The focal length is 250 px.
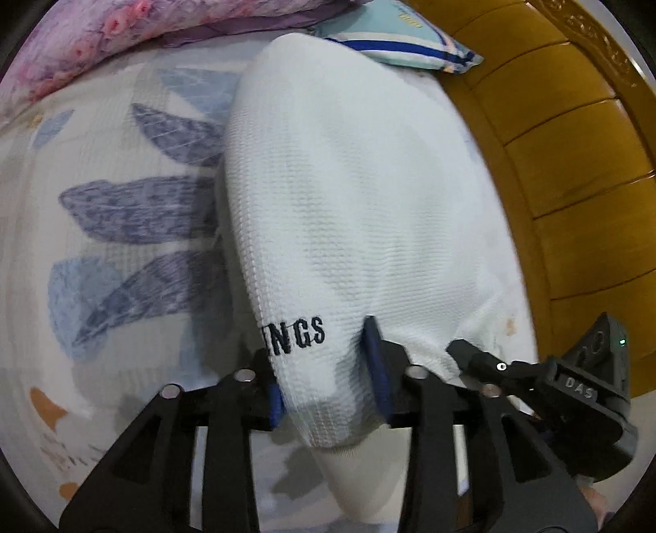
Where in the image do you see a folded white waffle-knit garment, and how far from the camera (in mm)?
(352, 197), 135 mm

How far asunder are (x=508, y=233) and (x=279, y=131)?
1.585 ft

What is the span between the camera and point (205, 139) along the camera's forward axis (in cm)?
21.2

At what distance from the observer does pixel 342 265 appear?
4.87 inches

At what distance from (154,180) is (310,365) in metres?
0.211

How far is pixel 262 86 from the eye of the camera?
126 mm

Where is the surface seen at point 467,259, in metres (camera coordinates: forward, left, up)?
(0.178, -0.111, 0.005)

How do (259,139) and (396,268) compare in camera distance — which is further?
(396,268)

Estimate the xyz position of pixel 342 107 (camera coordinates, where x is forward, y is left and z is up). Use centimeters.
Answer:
(14.3, -1.0, 10.5)

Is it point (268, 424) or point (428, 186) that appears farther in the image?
point (428, 186)

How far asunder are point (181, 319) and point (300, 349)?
12.6 centimetres

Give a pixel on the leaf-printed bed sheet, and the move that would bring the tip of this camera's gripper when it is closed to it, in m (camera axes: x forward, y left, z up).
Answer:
(122, 213), offset (0.035, 0.180, 0.081)

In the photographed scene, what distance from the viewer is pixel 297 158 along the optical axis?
0.123 meters

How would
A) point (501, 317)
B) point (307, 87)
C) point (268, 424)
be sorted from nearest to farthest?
point (268, 424) → point (307, 87) → point (501, 317)

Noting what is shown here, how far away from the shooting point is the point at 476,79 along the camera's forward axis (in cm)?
38.9

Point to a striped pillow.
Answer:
(393,41)

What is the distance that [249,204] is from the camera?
0.369 ft

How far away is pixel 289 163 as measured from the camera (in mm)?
122

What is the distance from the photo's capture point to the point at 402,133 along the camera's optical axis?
16.6 cm

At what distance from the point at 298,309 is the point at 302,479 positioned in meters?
0.200
